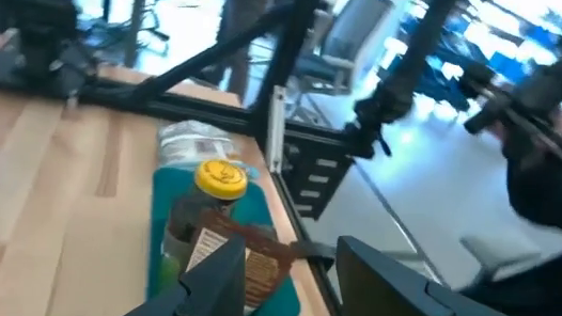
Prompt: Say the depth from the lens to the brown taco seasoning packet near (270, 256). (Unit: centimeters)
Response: The brown taco seasoning packet near (270, 256) has a depth from the camera of 26.3 cm.

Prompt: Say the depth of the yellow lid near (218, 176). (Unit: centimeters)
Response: The yellow lid near (218, 176) has a depth from the camera of 31.8 cm.

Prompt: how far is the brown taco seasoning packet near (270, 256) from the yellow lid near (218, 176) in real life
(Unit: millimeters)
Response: The segment joining the yellow lid near (218, 176) and the brown taco seasoning packet near (270, 256) has a length of 96 mm.

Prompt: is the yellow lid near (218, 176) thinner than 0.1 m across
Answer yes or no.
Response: Yes.

